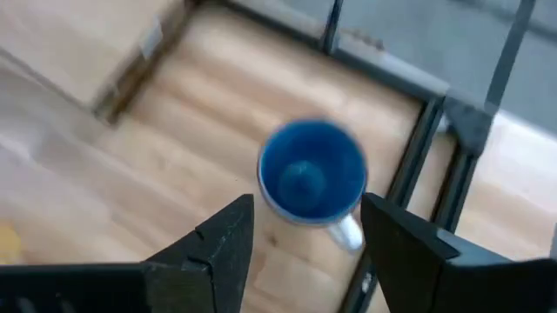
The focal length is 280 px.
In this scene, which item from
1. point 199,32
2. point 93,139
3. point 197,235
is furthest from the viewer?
point 199,32

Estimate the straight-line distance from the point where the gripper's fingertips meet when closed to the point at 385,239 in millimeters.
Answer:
32

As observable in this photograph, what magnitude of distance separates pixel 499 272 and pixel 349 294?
10.50 inches

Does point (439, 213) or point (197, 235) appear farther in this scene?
point (439, 213)

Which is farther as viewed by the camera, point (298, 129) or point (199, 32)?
point (199, 32)

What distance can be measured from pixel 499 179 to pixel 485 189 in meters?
0.02

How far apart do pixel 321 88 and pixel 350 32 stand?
3.15 inches

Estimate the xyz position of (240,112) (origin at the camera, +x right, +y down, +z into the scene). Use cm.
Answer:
(-5.3, -5.3, 33.9)

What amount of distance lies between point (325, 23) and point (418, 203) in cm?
25.0

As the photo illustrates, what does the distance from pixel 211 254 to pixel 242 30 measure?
36.4 centimetres

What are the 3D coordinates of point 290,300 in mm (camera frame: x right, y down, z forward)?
(6, 146, 286)

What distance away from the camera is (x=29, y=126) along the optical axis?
1.049ft

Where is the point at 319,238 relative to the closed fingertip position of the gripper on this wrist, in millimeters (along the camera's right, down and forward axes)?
(27, 70, 195)

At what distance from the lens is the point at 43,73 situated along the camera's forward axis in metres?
0.29

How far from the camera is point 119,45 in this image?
302 millimetres

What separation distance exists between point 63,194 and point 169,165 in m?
0.11

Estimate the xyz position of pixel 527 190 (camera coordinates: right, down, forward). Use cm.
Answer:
(27.9, 3.9, 32.0)

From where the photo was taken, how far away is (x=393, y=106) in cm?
35.3

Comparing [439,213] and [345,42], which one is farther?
[345,42]

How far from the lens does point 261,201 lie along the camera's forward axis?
12.29 inches

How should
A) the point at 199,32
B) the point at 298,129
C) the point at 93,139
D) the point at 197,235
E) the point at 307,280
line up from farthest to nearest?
the point at 199,32 → the point at 93,139 → the point at 307,280 → the point at 298,129 → the point at 197,235

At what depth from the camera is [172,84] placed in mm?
344

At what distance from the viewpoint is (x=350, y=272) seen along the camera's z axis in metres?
0.30

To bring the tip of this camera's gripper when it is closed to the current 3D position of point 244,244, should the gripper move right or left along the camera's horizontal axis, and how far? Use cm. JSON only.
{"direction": "left", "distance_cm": 2.3}

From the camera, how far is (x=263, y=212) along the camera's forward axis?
1.012 feet

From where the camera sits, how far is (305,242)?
303 millimetres

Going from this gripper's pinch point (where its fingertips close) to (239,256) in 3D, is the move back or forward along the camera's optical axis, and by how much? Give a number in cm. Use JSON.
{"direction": "back", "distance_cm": 2.9}
